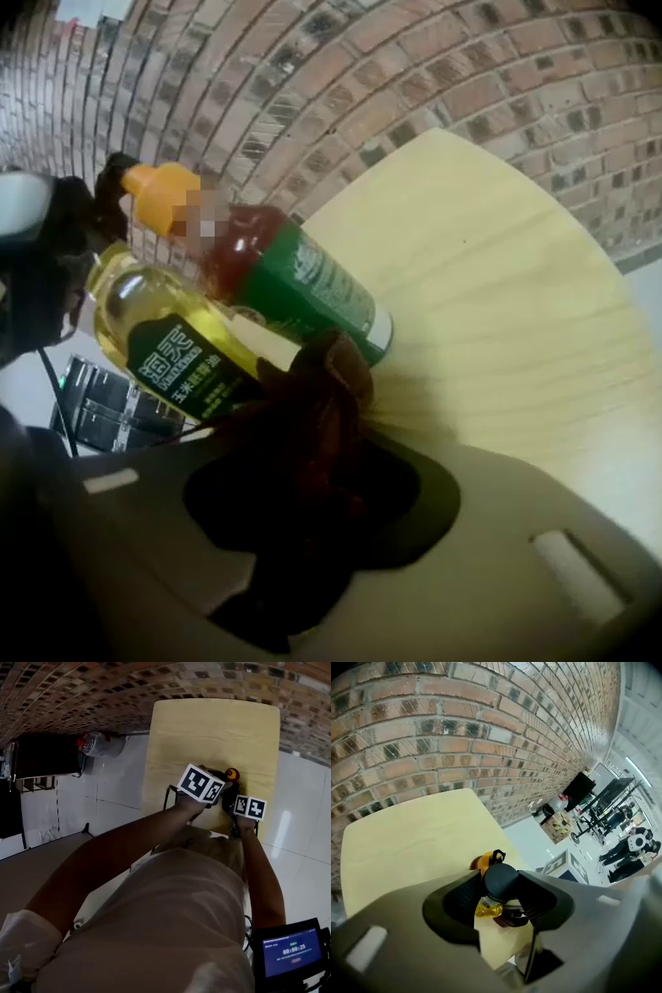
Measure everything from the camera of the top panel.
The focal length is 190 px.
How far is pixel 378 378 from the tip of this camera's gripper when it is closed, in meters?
0.047

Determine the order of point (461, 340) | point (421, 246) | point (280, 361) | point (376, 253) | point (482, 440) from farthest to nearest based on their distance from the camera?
point (280, 361)
point (376, 253)
point (421, 246)
point (461, 340)
point (482, 440)

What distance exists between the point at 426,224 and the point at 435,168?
0.107m

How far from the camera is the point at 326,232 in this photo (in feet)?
1.017

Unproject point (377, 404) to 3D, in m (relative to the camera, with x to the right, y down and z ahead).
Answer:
(0.030, 0.047, 0.117)

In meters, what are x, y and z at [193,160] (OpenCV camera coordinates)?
(-0.315, -0.392, 0.295)

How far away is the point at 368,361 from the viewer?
12.8 centimetres

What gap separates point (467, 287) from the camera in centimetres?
10.5

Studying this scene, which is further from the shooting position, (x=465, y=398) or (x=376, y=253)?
(x=376, y=253)

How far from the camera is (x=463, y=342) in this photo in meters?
0.095

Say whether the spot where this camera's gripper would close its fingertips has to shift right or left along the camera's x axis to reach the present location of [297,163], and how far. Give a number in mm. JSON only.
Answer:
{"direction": "left", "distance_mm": 59}

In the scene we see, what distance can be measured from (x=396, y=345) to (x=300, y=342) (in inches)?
2.47

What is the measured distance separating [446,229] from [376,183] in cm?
19.9

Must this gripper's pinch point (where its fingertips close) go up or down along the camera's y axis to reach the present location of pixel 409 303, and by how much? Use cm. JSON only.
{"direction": "up", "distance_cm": 6.8}

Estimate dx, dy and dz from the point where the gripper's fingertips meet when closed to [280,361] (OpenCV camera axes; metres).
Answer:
(-0.050, -0.012, 0.119)

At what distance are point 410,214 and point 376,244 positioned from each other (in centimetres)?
4.7

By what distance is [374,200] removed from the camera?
0.242 m

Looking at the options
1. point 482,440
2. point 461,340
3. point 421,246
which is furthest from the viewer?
point 421,246

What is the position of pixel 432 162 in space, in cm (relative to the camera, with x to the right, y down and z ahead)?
(13.1, -21.2, 18.2)

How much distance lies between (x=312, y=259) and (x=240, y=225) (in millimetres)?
36

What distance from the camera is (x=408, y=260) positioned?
0.151m

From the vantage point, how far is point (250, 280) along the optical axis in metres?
0.078

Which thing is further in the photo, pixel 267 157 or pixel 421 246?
pixel 267 157

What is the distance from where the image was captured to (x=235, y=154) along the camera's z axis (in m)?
0.298

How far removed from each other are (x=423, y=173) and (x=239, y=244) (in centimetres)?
24.9

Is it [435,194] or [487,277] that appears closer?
[487,277]

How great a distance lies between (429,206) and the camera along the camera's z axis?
0.157m
